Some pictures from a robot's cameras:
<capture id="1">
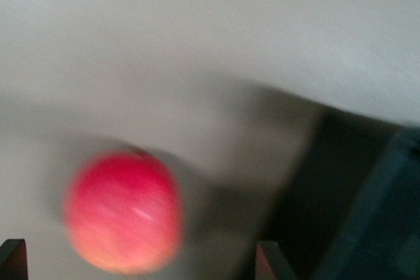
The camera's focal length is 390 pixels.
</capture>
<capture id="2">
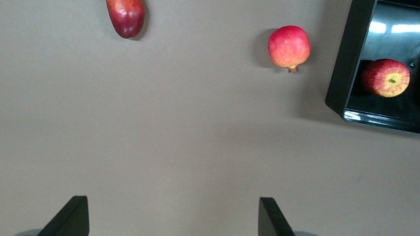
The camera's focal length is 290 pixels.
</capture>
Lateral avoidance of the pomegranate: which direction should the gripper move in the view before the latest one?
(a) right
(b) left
(a)
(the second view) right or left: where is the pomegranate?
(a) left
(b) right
(b)
